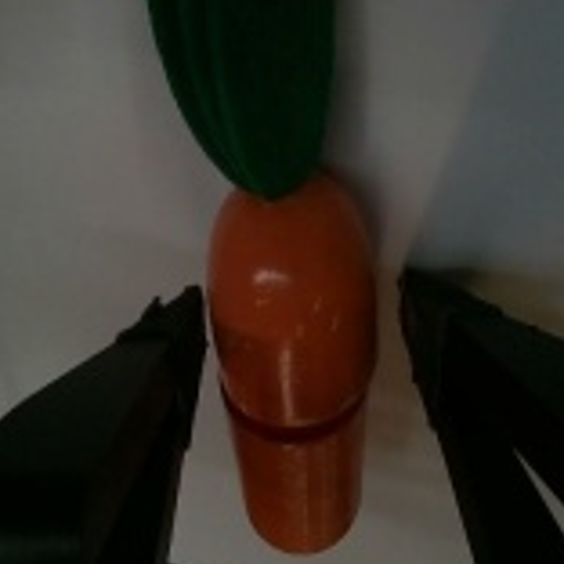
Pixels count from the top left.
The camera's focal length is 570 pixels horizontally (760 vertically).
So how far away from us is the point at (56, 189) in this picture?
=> 17.6 cm
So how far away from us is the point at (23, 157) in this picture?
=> 17.3 cm
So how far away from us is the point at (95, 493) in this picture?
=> 7.5 cm
